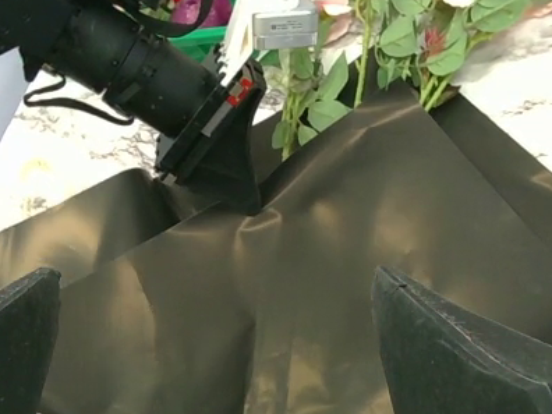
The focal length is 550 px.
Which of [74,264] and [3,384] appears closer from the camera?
[3,384]

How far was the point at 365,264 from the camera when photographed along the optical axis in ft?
1.453

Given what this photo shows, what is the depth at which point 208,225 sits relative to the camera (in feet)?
1.494

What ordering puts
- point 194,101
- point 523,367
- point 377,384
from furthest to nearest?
point 377,384 → point 194,101 → point 523,367

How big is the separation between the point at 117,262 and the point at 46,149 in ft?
1.152

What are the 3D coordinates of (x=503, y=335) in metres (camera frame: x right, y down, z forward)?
(0.039, 0.022, 0.098)

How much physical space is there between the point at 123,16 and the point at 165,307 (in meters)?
0.224

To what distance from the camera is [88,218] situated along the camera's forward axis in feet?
1.497

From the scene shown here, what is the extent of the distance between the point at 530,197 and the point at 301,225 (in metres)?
0.172

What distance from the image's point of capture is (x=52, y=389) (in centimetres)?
41.2

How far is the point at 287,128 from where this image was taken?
0.505m

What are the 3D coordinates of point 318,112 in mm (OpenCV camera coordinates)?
(38, -86, 504)

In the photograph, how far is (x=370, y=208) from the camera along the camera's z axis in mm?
451

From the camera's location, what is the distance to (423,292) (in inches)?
4.84

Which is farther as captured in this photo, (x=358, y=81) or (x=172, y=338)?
(x=358, y=81)

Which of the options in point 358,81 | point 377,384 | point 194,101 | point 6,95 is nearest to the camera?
point 194,101

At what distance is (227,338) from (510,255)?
0.225 meters

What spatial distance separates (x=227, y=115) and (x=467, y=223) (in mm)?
200

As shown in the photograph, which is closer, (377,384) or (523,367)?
(523,367)

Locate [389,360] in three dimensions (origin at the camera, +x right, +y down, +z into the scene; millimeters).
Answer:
(27, 37, 134)

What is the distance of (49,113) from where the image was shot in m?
0.743

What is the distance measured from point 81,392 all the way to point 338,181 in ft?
0.867

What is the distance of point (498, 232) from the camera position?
0.412m
